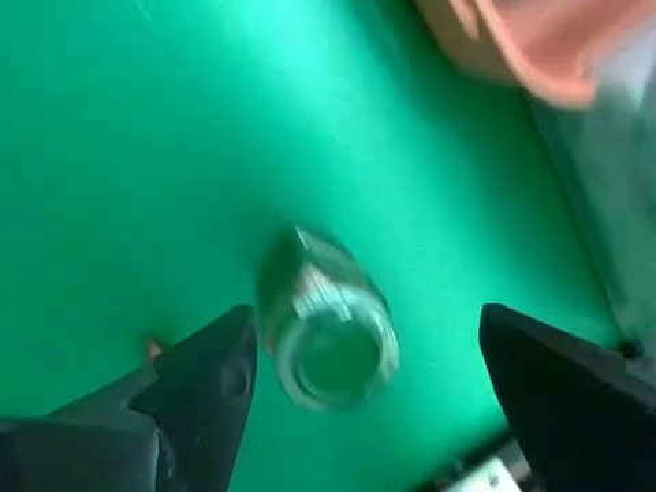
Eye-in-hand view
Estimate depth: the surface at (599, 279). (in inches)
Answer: The surface at (599, 279) sits about 11.9 inches away.
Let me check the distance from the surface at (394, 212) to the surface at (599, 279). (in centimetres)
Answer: My estimate is 15.9 centimetres.
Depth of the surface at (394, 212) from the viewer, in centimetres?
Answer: Depth: 26.2 centimetres.
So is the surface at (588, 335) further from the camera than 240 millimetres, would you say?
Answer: yes
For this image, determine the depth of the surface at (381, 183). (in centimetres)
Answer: It's roughly 25.6 centimetres from the lens.
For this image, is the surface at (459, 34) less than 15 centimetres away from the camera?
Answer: no
